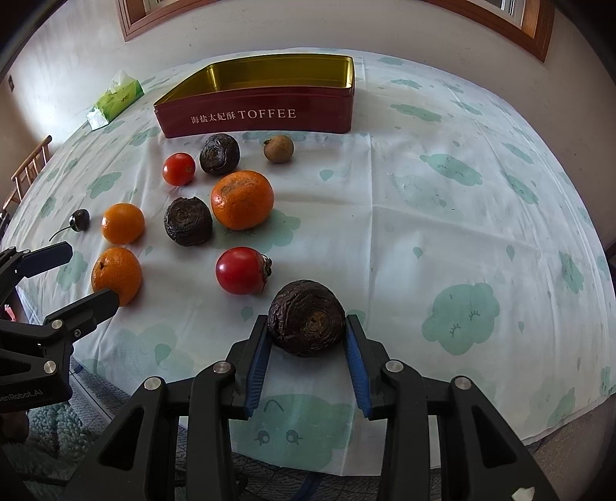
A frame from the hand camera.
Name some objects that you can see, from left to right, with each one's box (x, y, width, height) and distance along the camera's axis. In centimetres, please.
1. orange citrus fruit: [91, 247, 51, 59], 11.8 cm
2. orange citrus fruit: [101, 203, 44, 42], 14.0 cm
3. red toffee tin box: [154, 54, 201, 84], 18.0 cm
4. red tomato: [162, 153, 34, 33], 17.1 cm
5. orange citrus fruit: [211, 171, 63, 59], 13.6 cm
6. red tomato: [216, 247, 55, 48], 12.1 cm
7. small brown round fruit: [264, 135, 30, 28], 17.7 cm

